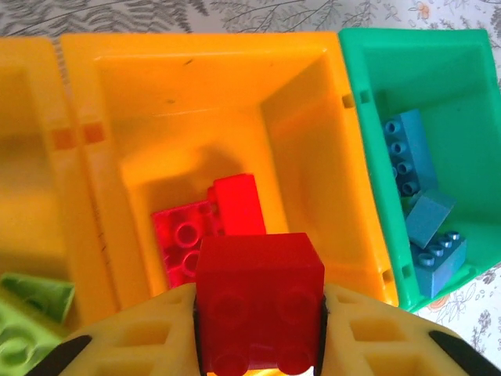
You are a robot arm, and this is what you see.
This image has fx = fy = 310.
The TCP must translate sideways to align with the blue brick seen at [434, 205], by twelve centimetres to the right.
To aim directly at the teal bin seen at [437, 72], the end effector must shift, in its own camera frame, up.
In the photo, the lime green lego seen at [49, 295] is found to the left of the gripper.
For the fingertips to be even with the blue brick seen at [434, 205], the arm must advance ten centimetres.
With respect to the gripper tips, the lateral displacement of the teal bin seen at [437, 72] is thirteen centimetres to the right.
